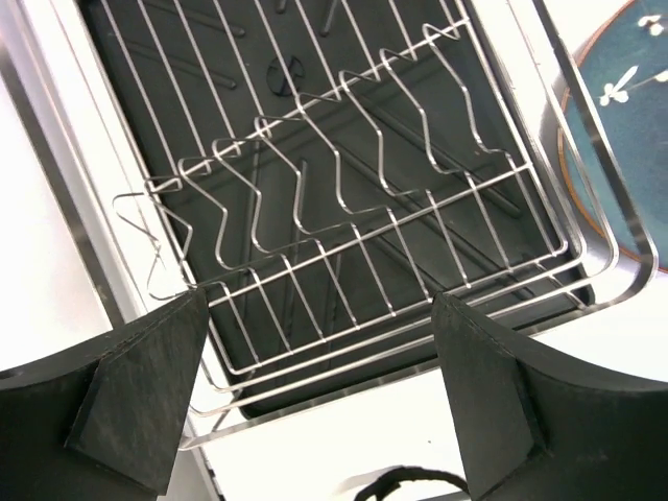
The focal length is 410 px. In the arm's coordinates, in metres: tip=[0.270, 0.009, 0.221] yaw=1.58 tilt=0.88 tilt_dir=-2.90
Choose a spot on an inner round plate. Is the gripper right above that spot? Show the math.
Inner round plate: pixel (622, 63)
Where the gripper would land: (393, 267)
Gap right in the image ≈ 0.171 m
Gap up in the image ≈ 0.152 m
Image right, in the arm's axes = (cos(yaw), sin(yaw)) = (cos(1.58), sin(1.58)) = (-0.009, 1.000)
Image up, in the arm's axes = (-sin(yaw), cos(yaw)) = (-1.000, -0.009)
Move = gap right × image right + gap up × image up = 0.171 × (-0.009, 1.000) + 0.152 × (-1.000, -0.009) = (-0.154, 0.170) m
Target = tip + move = (0.270, 0.009) + (-0.154, 0.170) = (0.116, 0.179) m
Length of the move = √((-0.154)² + 0.170²) = 0.229 m
Lined up (within 0.02 m)? 0.229 ≥ 0.02, so no
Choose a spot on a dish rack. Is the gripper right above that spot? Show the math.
Dish rack: pixel (341, 161)
Where the gripper would land: (393, 267)
Gap right in the image ≈ -0.042 m
Gap up in the image ≈ 0.090 m
Image right, in the arm's axes = (cos(yaw), sin(yaw)) = (cos(1.58), sin(1.58)) = (-0.009, 1.000)
Image up, in the arm's axes = (-sin(yaw), cos(yaw)) = (-1.000, -0.009)
Move = gap right × image right + gap up × image up = -0.042 × (-0.009, 1.000) + 0.090 × (-1.000, -0.009) = (-0.090, -0.043) m
Target = tip + move = (0.270, 0.009) + (-0.090, -0.043) = (0.180, -0.034) m
Length of the move = √((-0.090)² + (-0.043)²) = 0.100 m
Lined up (within 0.02 m)? 0.100 ≥ 0.02, so no
